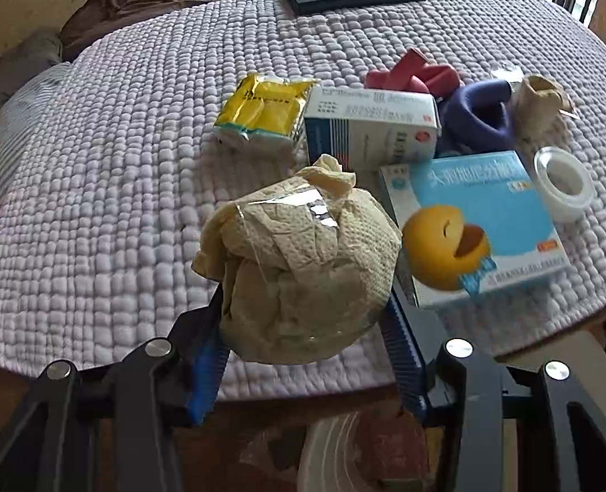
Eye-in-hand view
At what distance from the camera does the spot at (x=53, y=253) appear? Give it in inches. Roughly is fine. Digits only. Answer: 7
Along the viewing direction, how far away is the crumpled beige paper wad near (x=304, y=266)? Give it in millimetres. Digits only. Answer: 84
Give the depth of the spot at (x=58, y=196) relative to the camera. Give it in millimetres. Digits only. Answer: 212
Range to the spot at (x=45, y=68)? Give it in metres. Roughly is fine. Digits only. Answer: 0.96
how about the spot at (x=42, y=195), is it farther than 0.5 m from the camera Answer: No
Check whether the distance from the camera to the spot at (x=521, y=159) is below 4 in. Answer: No
